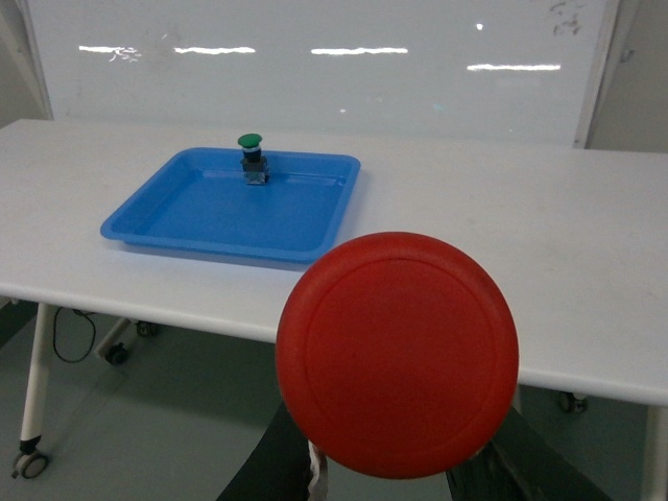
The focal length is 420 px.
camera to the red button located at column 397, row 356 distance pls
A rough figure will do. From where the picture was taken, the red button located at column 397, row 356 is about 6 cm away.
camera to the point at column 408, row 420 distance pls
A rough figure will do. From where the picture was taken, the point at column 408, row 420 is about 6 cm away.
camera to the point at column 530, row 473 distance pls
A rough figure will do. From where the picture was taken, the point at column 530, row 473 is about 6 cm away.
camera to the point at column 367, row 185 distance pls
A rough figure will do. From where the picture was taken, the point at column 367, row 185 is about 67 cm away.
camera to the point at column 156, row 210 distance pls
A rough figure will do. From where the picture was taken, the point at column 156, row 210 is about 65 cm away.
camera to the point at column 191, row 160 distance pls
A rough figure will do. From where the picture was taken, the point at column 191, row 160 is about 73 cm away.
